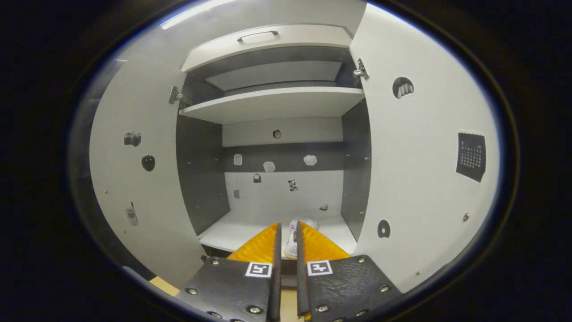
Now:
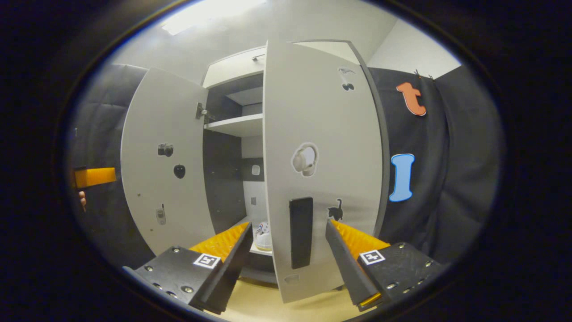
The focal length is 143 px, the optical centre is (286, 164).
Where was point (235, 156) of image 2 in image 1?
[214, 144]
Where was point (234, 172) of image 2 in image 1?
[214, 163]
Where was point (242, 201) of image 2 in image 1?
[225, 194]
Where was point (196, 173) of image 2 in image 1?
[169, 164]
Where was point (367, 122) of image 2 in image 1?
moved
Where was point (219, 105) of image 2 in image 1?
[197, 89]
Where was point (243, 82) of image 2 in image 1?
[226, 63]
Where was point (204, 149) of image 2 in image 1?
[178, 137]
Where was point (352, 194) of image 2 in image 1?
moved
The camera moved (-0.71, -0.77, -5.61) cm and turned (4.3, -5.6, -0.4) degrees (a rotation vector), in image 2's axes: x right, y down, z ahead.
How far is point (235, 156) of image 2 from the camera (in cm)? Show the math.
In image 1: (214, 144)
Lens distortion: too large to triangulate
Depth ≈ 59.4 cm
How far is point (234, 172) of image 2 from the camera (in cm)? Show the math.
In image 1: (214, 163)
Lens distortion: too large to triangulate
Depth ≈ 58.0 cm
